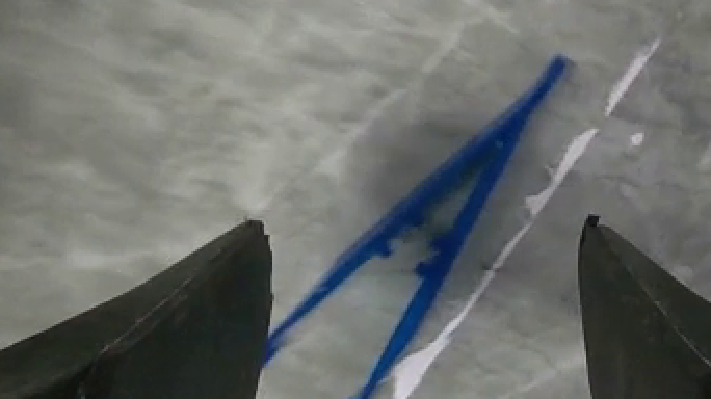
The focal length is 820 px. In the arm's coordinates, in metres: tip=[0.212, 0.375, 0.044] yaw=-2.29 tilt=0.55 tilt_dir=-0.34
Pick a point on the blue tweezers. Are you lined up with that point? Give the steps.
Blue tweezers: at (489, 148)
Going straight down, the gripper lands at: (454, 184)
Gap right in the image ≈ 0.007 m
Gap up in the image ≈ 0.009 m
Image right, in the arm's axes = (cos(yaw), sin(yaw)) = (cos(-2.29), sin(-2.29)) = (-0.659, -0.752)
Image up, in the arm's axes = (-sin(yaw), cos(yaw)) = (0.752, -0.659)
Move = gap right × image right + gap up × image up = 0.007 × (-0.659, -0.752) + 0.009 × (0.752, -0.659) = (0.002, -0.011) m
Target = tip + move = (0.212, 0.375) + (0.002, -0.011) = (0.214, 0.364) m
Distance to move = √(0.002² + (-0.011)²) = 0.011 m
Lined up (within 0.02 m)? 0.011 < 0.02, so yes
